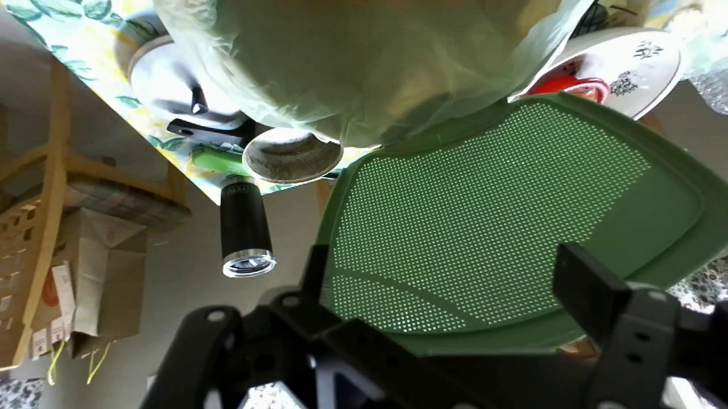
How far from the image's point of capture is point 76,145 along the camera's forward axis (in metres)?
1.576

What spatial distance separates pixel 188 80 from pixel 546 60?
415 millimetres

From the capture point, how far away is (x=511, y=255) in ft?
0.939

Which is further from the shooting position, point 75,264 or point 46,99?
point 46,99

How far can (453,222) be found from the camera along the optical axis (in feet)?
1.033

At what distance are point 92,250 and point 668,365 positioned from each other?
1.385m

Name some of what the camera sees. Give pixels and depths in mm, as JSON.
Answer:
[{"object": "black tumbler", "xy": [244, 218], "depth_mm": 726}]

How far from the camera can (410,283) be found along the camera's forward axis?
0.297m

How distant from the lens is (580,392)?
0.269 feet

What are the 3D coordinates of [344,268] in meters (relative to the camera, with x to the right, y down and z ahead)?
(-0.017, 0.046, 0.314)

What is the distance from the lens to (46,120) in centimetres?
144.0

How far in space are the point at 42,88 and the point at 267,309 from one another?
1626 millimetres

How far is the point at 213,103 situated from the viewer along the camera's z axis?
0.552 m

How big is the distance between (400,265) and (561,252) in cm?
16.2

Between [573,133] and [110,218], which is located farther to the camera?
[110,218]

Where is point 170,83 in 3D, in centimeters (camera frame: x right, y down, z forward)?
(-24.4, -15.4, 52.0)

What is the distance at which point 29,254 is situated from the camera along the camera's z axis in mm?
1029

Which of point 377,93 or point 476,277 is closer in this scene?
point 476,277
